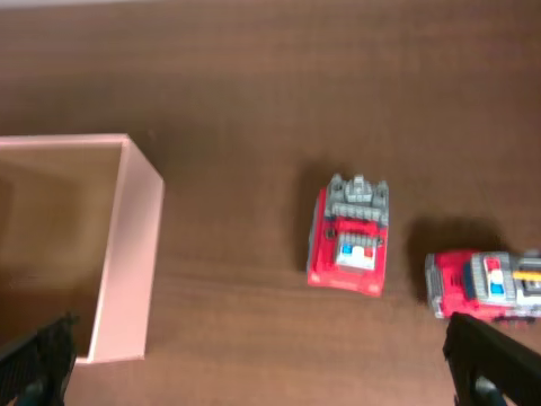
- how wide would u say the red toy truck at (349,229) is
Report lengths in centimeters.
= 7.0
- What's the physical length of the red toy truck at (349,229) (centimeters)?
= 9.8
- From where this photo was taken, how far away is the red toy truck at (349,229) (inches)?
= 12.3
